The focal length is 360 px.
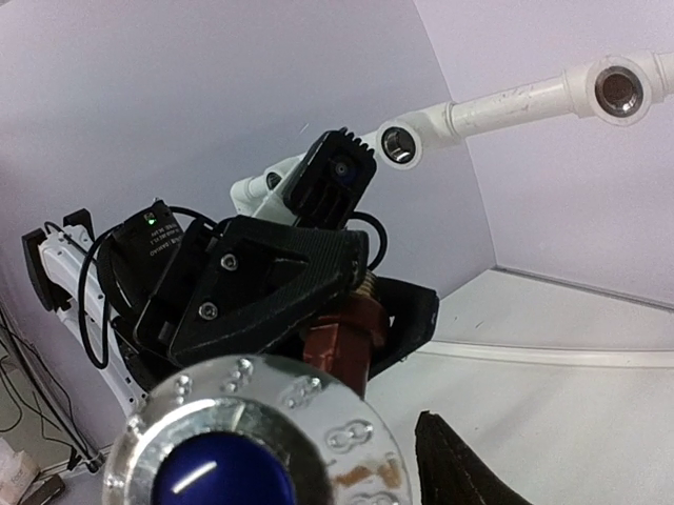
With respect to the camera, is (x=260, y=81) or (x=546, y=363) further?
(x=260, y=81)

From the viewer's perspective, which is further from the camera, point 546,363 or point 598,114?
point 546,363

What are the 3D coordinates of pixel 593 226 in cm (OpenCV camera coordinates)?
(51.2, -5.2, 57.5)

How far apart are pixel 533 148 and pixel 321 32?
49.4cm

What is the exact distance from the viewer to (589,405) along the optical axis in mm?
363

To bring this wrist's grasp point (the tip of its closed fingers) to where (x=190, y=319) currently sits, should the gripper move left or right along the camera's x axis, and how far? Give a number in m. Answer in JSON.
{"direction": "left", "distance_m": 0.056}

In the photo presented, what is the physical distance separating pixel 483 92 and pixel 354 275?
29.81 inches

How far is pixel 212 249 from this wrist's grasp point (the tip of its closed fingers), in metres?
0.10

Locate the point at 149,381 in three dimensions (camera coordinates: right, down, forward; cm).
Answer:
(-13.0, 9.3, 23.0)

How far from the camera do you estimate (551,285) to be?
25.96 inches

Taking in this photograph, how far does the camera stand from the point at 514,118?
0.683ft

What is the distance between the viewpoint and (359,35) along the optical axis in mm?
680

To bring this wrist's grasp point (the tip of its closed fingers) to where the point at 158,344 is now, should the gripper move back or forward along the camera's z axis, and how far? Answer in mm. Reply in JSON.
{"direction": "forward", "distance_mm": 49}

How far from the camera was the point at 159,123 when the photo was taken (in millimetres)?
567

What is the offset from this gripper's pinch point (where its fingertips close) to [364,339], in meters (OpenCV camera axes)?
(0.008, -0.026, 0.010)

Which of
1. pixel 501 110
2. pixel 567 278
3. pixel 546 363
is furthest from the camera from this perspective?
pixel 567 278

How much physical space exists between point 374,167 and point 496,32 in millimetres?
622

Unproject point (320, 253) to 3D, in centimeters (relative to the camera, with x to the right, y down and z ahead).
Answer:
(-0.3, 0.0, 11.9)

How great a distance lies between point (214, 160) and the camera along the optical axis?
2.010ft

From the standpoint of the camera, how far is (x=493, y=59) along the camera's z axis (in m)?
0.62

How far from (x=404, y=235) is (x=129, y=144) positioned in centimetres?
58.3

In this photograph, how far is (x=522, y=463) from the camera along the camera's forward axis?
34.0 cm

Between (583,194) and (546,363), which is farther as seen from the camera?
(583,194)

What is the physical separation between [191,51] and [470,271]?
79.5 cm

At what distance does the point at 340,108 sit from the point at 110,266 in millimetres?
591

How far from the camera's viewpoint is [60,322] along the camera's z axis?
54.7cm

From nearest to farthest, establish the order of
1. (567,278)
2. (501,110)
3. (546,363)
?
(501,110) < (546,363) < (567,278)
